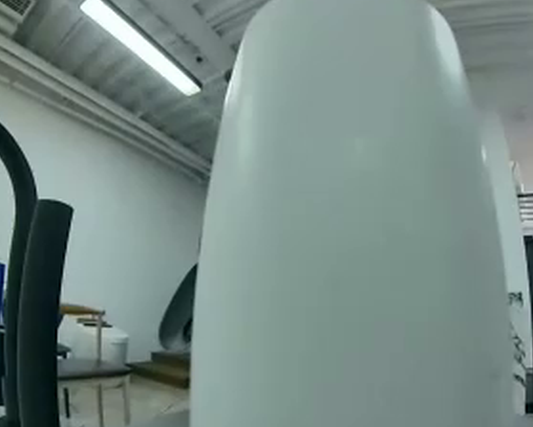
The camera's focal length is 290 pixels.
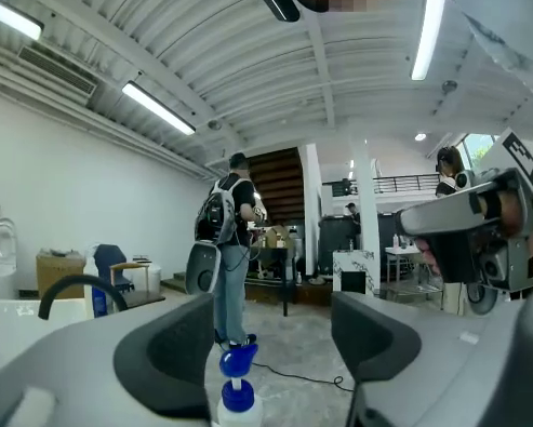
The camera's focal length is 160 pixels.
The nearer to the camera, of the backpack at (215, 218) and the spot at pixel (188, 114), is the backpack at (215, 218).
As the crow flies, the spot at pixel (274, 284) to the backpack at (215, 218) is 5.1 ft.
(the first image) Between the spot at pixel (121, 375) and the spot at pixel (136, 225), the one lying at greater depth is the spot at pixel (136, 225).
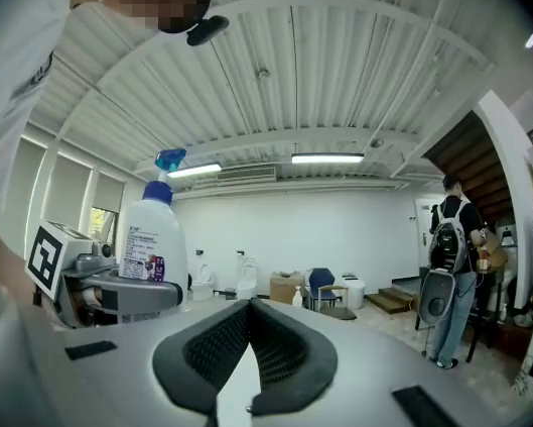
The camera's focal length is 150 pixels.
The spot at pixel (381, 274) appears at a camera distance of 9.6 ft.
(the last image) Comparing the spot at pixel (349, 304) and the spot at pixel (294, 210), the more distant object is the spot at pixel (294, 210).
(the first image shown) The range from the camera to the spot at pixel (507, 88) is 6.6 ft.
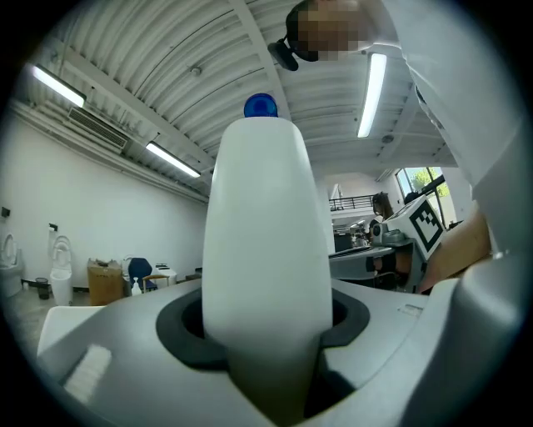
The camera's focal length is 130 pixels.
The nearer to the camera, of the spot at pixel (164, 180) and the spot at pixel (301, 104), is the spot at pixel (301, 104).
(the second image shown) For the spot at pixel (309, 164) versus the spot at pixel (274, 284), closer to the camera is the spot at pixel (274, 284).
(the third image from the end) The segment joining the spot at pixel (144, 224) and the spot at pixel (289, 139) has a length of 10.0 ft.
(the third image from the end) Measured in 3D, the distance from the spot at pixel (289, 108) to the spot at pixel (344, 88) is 2.8 ft.
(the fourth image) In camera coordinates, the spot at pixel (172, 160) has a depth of 5.8 ft.
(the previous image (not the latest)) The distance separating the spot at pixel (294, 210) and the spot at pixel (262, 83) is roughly 8.4 ft.
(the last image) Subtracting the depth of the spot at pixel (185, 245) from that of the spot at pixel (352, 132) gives -5.0 ft.
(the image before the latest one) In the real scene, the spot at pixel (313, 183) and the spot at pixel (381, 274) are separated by 8.5 ft, point to point.
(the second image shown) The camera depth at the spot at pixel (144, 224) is 8.8 ft.
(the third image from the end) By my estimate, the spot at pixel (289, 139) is 8.6 ft from the camera.
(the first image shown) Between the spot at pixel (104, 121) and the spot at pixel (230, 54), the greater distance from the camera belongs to the spot at pixel (104, 121).
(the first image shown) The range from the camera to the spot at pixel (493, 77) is 6.9 ft.
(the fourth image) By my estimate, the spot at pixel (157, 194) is 8.3 ft from the camera.
